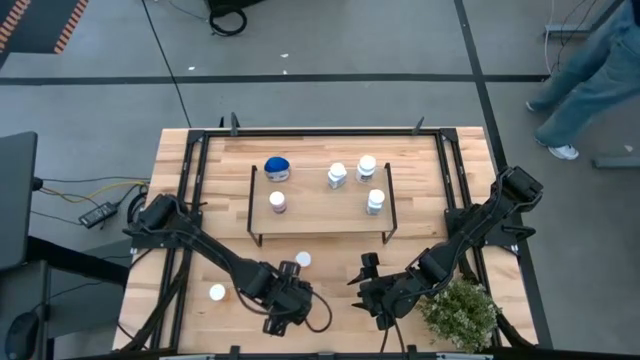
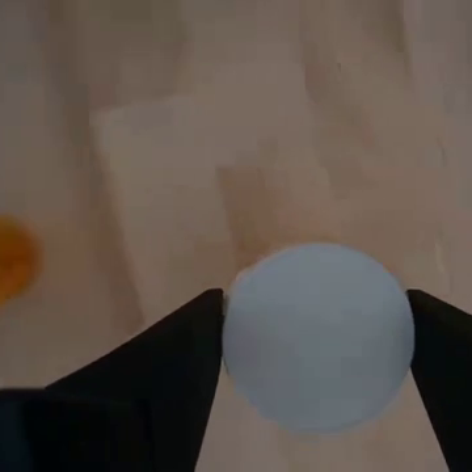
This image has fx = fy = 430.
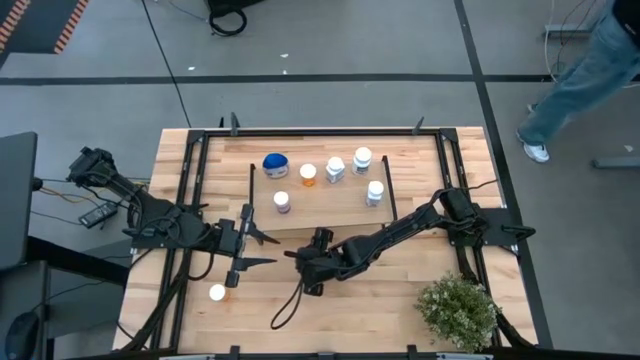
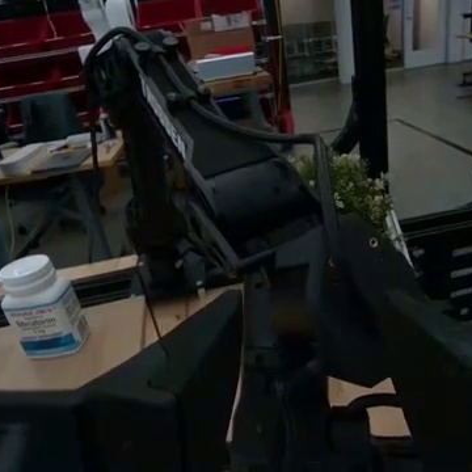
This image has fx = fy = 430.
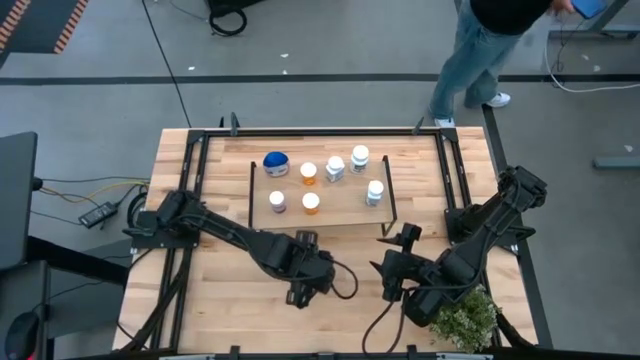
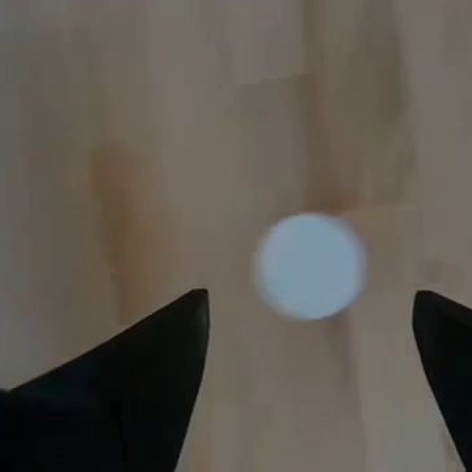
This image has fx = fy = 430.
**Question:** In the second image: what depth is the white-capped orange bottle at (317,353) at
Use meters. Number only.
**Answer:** 0.096

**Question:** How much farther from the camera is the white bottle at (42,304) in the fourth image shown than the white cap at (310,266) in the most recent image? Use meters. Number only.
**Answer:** 0.170

